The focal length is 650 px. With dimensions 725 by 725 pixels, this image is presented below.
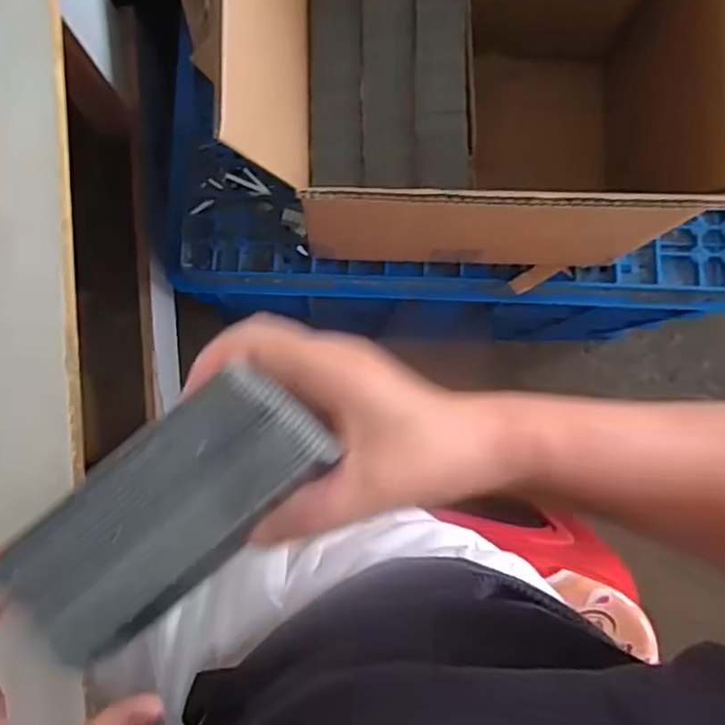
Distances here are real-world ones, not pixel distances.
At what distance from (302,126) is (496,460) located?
375 mm

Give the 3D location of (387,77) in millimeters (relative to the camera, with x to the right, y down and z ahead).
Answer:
(19, -262, 591)

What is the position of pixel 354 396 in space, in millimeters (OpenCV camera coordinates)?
(-5, 12, 265)

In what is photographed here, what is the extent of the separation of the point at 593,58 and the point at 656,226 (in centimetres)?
22.4

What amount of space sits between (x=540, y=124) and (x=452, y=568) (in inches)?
20.63

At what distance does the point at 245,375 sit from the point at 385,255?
0.460m

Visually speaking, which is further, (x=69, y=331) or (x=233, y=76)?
(x=233, y=76)

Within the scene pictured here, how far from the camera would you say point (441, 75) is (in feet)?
1.964

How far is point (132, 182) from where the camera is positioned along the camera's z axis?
0.784 meters

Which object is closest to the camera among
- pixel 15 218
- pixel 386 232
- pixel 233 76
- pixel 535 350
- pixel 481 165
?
pixel 15 218

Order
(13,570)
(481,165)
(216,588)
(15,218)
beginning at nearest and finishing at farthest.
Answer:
(13,570) → (15,218) → (216,588) → (481,165)

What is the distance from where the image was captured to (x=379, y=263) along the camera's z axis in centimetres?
73.3

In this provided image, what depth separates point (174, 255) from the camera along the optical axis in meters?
0.723

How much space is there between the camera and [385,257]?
69.3cm

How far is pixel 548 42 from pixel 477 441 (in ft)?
1.904

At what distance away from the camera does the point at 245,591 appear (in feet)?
1.575

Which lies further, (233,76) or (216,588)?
(216,588)

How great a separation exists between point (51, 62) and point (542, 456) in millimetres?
332

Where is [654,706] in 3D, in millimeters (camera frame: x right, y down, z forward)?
(86, 103, 221)

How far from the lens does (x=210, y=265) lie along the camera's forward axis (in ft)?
2.360

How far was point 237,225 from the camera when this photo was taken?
727mm

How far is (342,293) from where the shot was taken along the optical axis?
742mm

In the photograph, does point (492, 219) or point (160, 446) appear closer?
point (160, 446)
